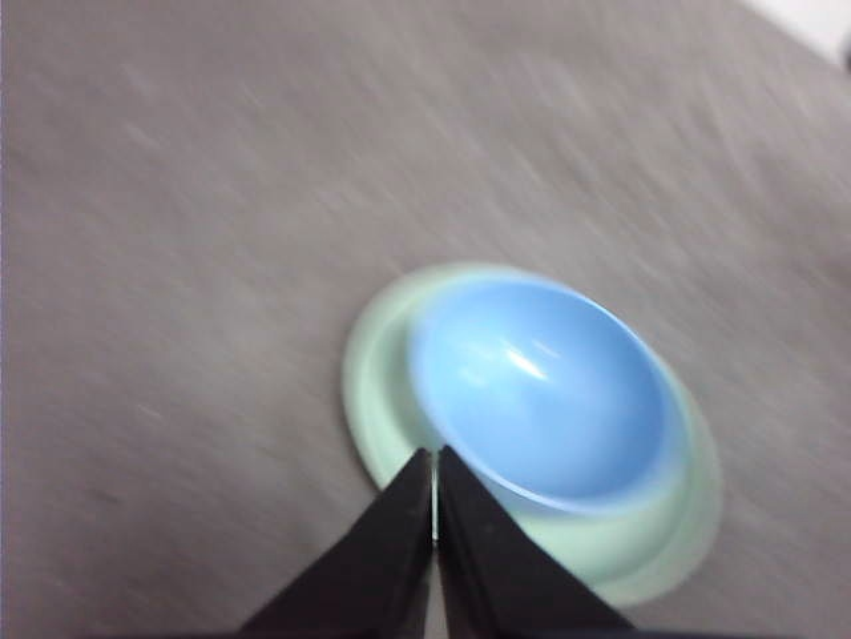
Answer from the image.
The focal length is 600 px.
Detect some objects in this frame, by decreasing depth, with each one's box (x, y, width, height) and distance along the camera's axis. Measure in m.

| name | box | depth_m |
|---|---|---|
| blue bowl | [408, 274, 277, 240] | 0.355 |
| light green plate | [343, 264, 379, 342] | 0.314 |

